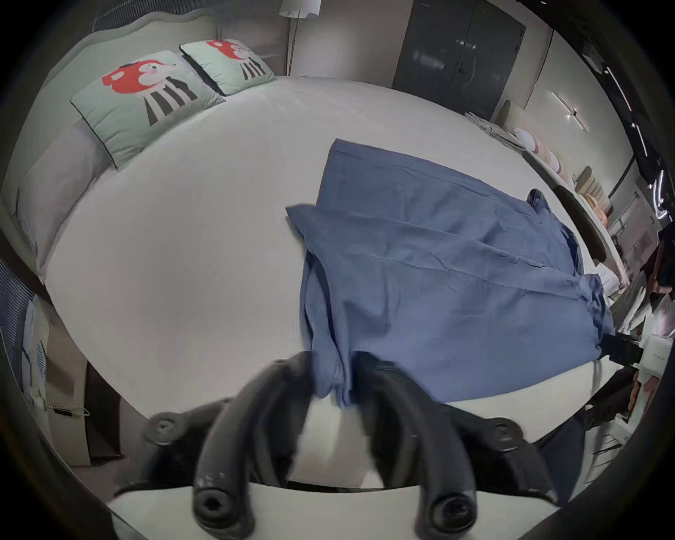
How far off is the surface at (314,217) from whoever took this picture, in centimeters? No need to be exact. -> Around 19 cm.
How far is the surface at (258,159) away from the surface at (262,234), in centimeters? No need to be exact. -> 14 cm or so.
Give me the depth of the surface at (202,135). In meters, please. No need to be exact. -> Looks like 0.28 m.
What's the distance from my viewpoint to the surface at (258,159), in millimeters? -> It's about 235 mm away.
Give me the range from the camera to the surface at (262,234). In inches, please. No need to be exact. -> About 7 in from the camera.
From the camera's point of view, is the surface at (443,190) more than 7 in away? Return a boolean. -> true
